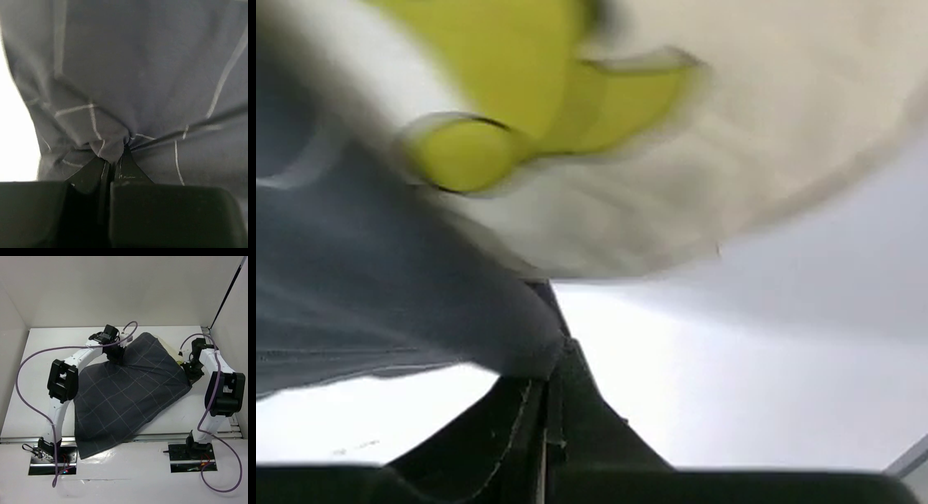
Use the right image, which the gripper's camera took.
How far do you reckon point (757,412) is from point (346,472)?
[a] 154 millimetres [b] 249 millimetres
b
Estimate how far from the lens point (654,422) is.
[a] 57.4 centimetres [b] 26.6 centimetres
b
